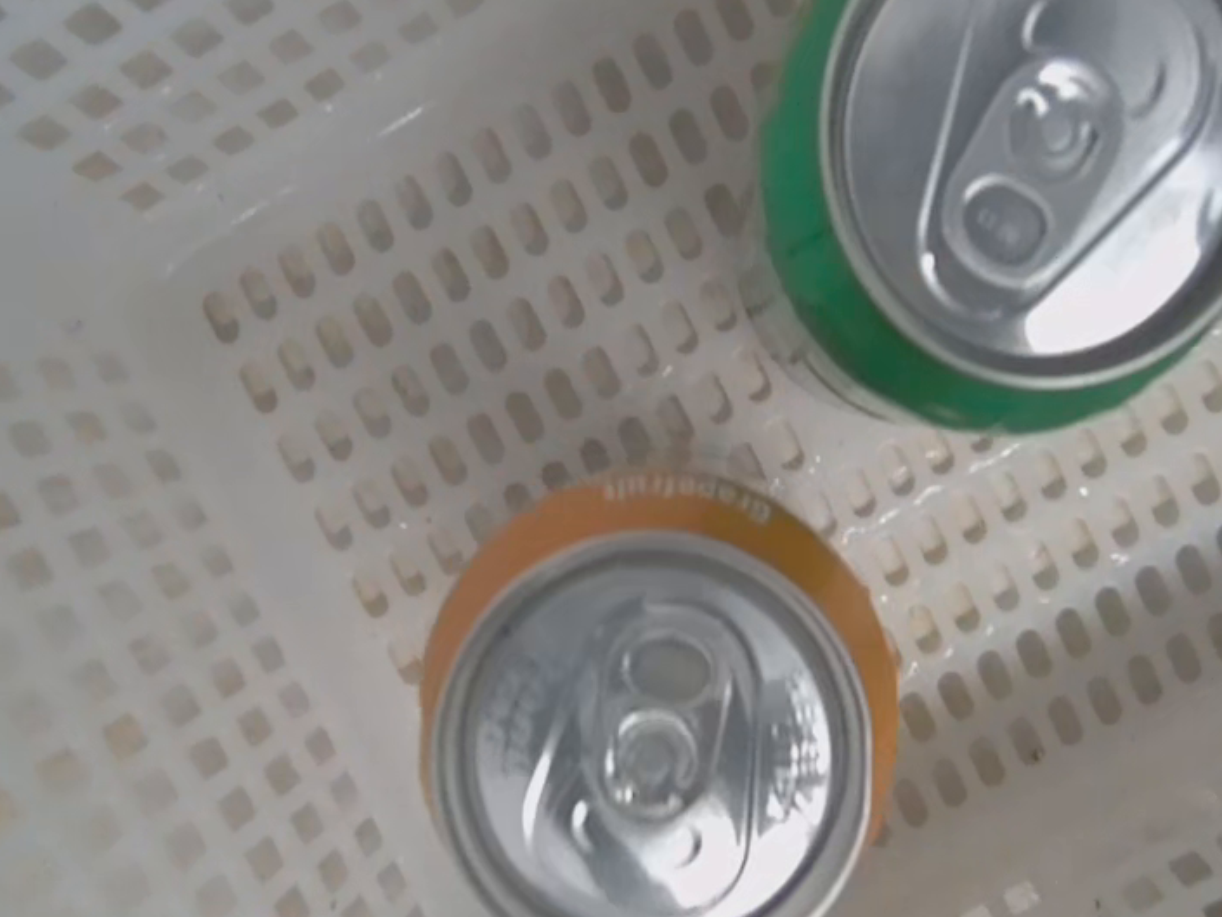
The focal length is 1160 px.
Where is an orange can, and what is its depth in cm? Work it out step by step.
Position in the image: (664, 669)
Edge pixels: (422, 730), (895, 730)
Span in the image = 895 - 422 = 473 px
Physical span ≈ 5.8 cm
Distance from the camera = focal length × physical span / span in the image = 1160 × 5.8 / 473 = 14.2 cm
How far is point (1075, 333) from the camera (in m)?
0.14
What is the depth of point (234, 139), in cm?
22.5
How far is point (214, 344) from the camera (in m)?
0.25
